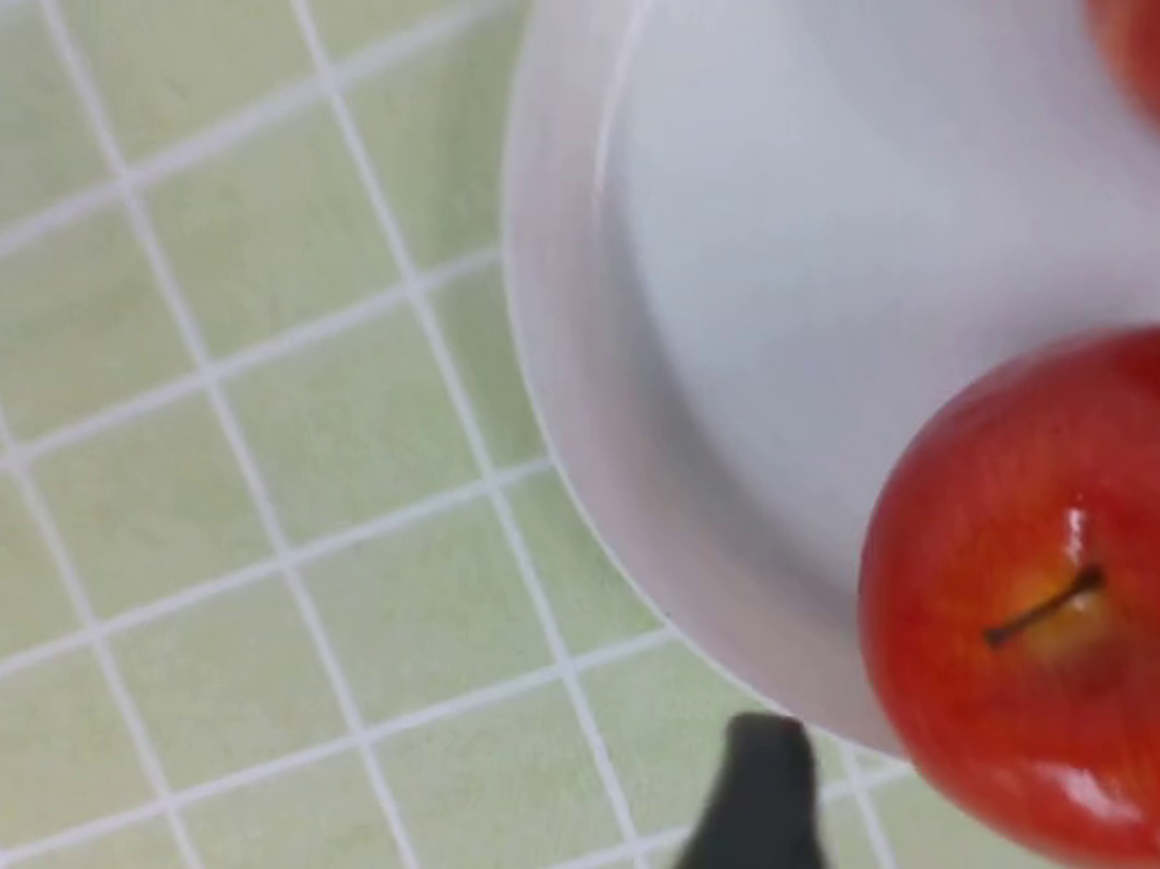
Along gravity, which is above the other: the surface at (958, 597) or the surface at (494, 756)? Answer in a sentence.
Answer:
The surface at (958, 597) is higher.
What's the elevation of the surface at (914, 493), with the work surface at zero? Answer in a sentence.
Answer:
It's 54 millimeters up.
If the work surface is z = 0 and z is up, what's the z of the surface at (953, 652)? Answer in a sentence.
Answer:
It's 63 millimeters up.
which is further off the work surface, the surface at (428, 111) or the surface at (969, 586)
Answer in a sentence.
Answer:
It's the surface at (969, 586).
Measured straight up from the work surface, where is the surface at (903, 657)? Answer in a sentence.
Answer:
It's 60 millimeters up.
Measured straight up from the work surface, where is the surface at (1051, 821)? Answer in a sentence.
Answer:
It's 68 millimeters up.
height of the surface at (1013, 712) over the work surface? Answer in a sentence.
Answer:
It's 67 millimeters up.
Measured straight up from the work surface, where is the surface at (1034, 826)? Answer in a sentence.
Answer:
It's 67 millimeters up.
